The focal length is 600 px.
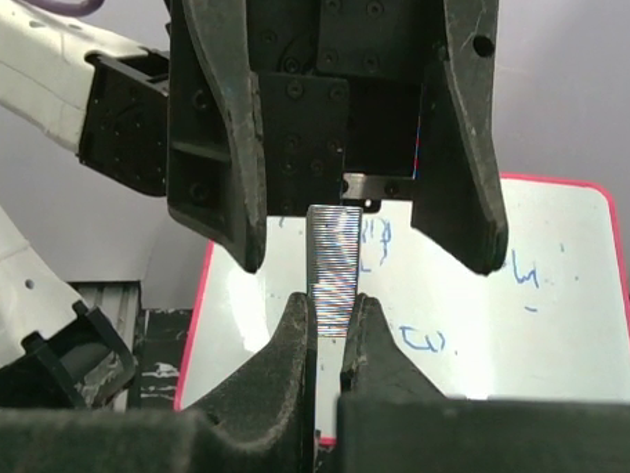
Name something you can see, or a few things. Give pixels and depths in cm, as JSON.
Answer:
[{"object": "staples", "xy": [336, 262], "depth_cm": 13.9}]

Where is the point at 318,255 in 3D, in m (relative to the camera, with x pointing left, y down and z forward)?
(-0.001, 0.004, 0.141)

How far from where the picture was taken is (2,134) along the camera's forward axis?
0.672 meters

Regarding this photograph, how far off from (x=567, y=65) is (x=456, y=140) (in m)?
0.675

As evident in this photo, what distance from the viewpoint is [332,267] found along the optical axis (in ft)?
0.454

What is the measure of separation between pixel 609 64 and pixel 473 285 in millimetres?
410

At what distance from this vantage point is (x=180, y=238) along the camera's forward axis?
2.494 feet

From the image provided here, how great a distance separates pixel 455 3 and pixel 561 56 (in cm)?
63.5

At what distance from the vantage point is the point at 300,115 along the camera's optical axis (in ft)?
0.690

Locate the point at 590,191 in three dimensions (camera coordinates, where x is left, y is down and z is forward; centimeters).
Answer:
(-30.1, -4.9, 62.7)

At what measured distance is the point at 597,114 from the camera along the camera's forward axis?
0.789 m

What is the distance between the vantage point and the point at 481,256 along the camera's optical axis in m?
0.154

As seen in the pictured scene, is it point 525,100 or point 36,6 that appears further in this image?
point 525,100

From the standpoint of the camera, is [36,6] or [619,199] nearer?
[36,6]

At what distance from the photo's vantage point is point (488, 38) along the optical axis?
19.1cm

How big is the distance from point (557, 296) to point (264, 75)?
0.457m

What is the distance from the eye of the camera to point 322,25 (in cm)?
20.5

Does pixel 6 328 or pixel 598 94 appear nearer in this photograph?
pixel 6 328
